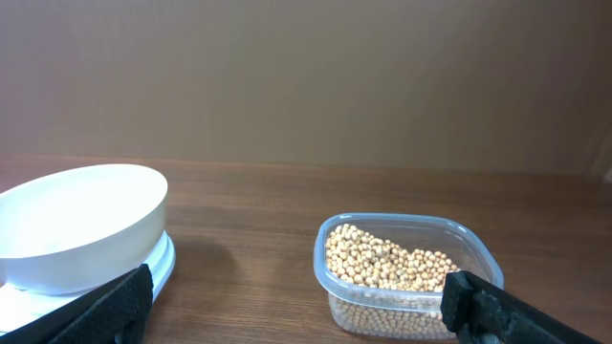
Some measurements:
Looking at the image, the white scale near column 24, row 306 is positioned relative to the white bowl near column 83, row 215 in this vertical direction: down.
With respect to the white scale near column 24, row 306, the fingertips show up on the right side of the frame.
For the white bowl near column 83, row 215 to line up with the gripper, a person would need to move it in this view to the right.
